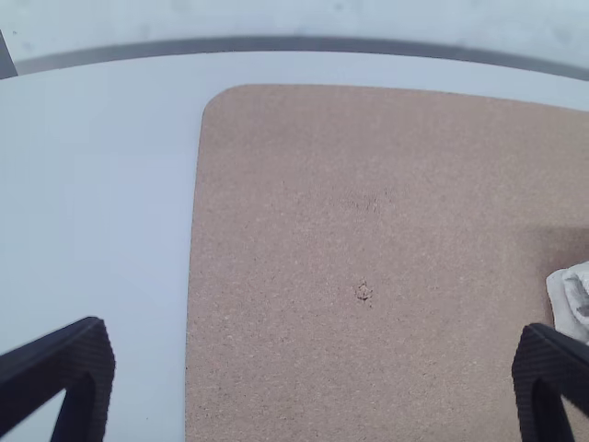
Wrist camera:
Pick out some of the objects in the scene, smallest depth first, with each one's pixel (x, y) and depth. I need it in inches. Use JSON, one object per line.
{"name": "white cloth", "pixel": [568, 289], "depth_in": 13.4}
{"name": "brown cork mat", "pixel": [367, 264], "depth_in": 14.1}

